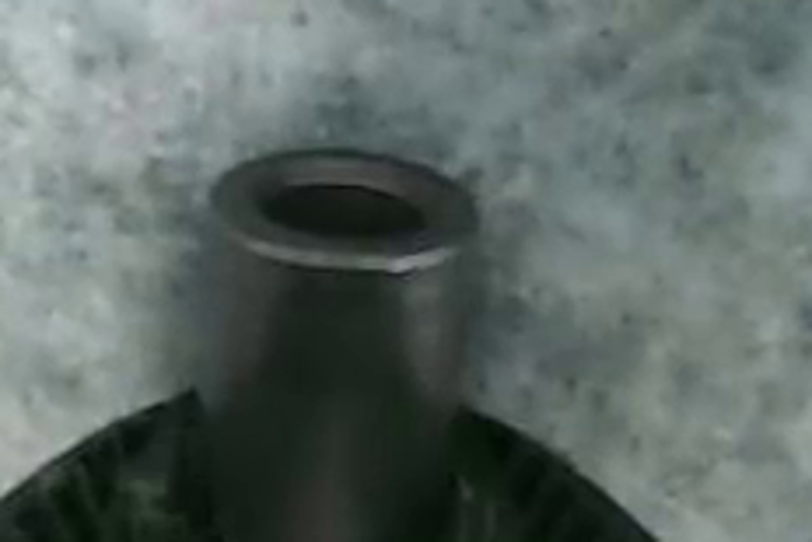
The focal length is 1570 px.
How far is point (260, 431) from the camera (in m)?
0.105
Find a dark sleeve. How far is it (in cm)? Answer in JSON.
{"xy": [327, 375], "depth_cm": 10.2}
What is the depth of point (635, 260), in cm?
11.4
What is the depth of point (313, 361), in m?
0.102
